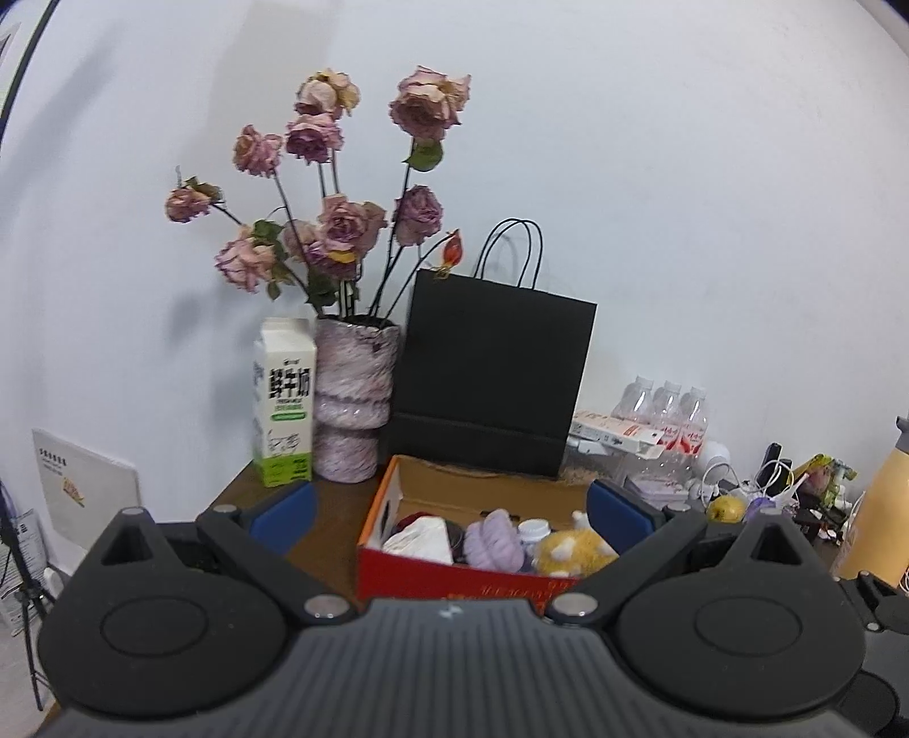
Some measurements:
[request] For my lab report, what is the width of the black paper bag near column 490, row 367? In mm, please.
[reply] roughly 253 millimetres
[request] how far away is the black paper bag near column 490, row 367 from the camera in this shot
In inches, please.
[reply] Depth: 23.0 inches.
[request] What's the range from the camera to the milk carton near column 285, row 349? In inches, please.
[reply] The milk carton near column 285, row 349 sits about 20.7 inches away.
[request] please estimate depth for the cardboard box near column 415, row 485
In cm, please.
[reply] Looks like 58.9 centimetres.
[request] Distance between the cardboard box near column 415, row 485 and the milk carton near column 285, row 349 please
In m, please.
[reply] My estimate is 0.259 metres.
